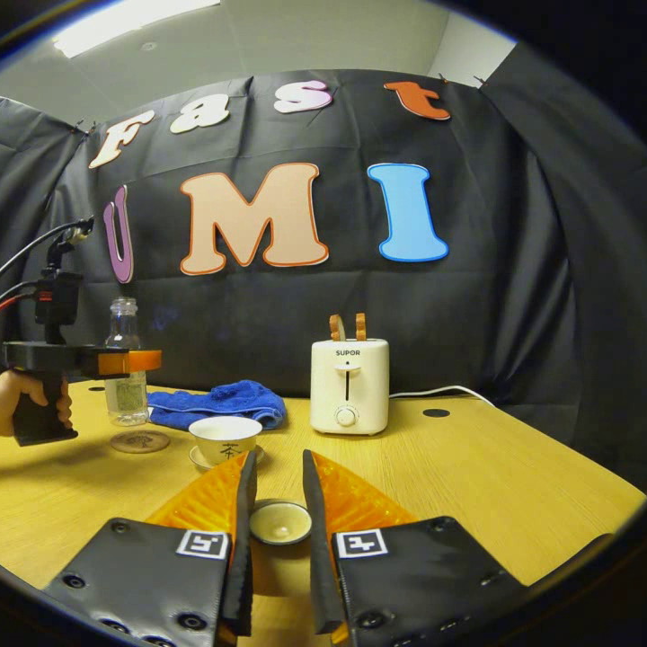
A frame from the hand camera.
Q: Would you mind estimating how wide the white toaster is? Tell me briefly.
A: That'd be about 4.9 in.
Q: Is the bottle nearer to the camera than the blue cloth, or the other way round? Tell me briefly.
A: The bottle, I think.
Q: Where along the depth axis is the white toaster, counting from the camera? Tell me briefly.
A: Approximately 16.4 in.
